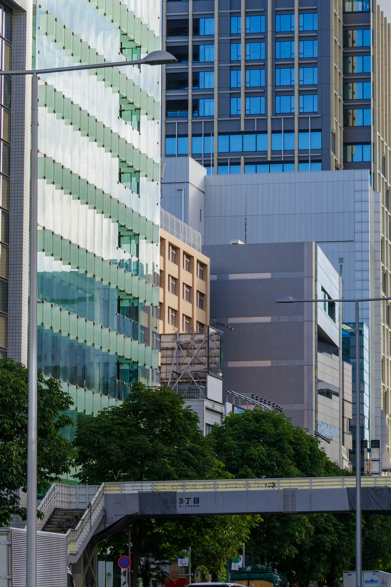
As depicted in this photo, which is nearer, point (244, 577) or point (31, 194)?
point (31, 194)

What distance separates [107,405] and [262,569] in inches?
669

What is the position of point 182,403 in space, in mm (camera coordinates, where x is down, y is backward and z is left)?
(4743, -59254, 540)

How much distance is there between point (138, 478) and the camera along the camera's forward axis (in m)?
59.1

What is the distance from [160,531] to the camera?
60.5 m

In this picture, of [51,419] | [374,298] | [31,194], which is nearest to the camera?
[31,194]

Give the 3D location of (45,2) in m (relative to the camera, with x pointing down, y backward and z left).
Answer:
(-15.66, -73.81, 8.08)

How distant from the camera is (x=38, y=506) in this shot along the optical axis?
200ft

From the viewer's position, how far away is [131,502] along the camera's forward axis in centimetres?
5678

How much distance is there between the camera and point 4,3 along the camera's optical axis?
7070 centimetres

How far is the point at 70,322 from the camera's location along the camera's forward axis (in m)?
75.0

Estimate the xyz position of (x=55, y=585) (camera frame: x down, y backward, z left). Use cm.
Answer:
(829, -3931, 399)

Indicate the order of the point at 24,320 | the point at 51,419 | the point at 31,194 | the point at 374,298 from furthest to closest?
the point at 24,320
the point at 374,298
the point at 51,419
the point at 31,194

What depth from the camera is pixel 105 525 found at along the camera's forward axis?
58.7 metres

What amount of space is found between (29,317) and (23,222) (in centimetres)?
3944

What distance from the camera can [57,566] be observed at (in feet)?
130

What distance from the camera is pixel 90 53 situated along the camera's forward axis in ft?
261

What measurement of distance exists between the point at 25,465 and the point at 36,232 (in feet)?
55.0

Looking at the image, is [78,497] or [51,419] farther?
[78,497]

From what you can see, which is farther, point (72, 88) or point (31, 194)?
point (72, 88)

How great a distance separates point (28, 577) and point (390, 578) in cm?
4919

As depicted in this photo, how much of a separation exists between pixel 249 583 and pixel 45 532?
113 feet

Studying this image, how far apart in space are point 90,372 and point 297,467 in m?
12.8
